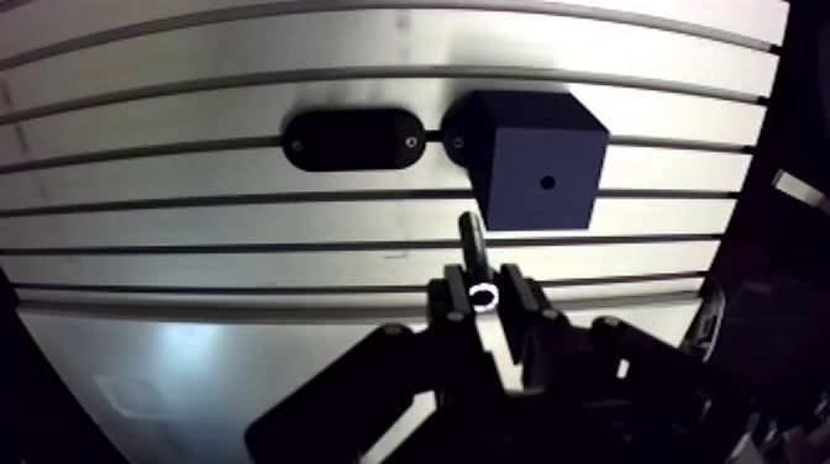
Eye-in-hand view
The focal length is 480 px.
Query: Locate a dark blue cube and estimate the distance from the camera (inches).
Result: (x=542, y=161), 11.0 in
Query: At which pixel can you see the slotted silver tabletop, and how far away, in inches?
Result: (x=185, y=228), 15.2 in
